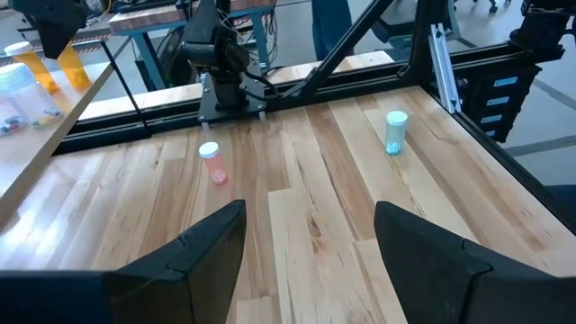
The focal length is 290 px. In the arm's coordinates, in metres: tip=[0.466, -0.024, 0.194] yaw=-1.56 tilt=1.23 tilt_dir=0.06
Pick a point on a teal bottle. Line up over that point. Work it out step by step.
Teal bottle: at (395, 132)
Where the gripper would land: below the picture
Offset right in the picture ≈ 0.112 m
Offset up in the picture ≈ 0.263 m
Picture right, in the arm's axes = (cos(yaw), sin(yaw)) = (cos(-1.56), sin(-1.56)) = (0.011, -1.000)
Picture up, in the arm's axes = (-sin(yaw), cos(yaw)) = (1.000, 0.011)
Move = offset right × picture right + offset up × picture up = 0.112 × (0.011, -1.000) + 0.263 × (1.000, 0.011) = (0.264, -0.109) m
Target = tip + move = (0.466, -0.024) + (0.264, -0.109) = (0.730, -0.133) m
Distance to move = √(0.264² + (-0.109)²) = 0.286 m
Lined up to begin with (within 0.02 m)? 0.286 ≥ 0.02, so no
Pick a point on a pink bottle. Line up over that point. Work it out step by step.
Pink bottle: at (211, 162)
Where the gripper would land: below the picture
Offset right in the picture ≈ -0.138 m
Offset up in the picture ≈ 0.234 m
Picture right, in the arm's axes = (cos(yaw), sin(yaw)) = (cos(-1.56), sin(-1.56)) = (0.011, -1.000)
Picture up, in the arm's axes = (-sin(yaw), cos(yaw)) = (1.000, 0.011)
Move = offset right × picture right + offset up × picture up = -0.138 × (0.011, -1.000) + 0.234 × (1.000, 0.011) = (0.232, 0.141) m
Target = tip + move = (0.466, -0.024) + (0.232, 0.141) = (0.698, 0.117) m
Distance to move = √(0.232² + 0.141²) = 0.271 m
Lined up to begin with (within 0.02 m)? 0.271 ≥ 0.02, so no
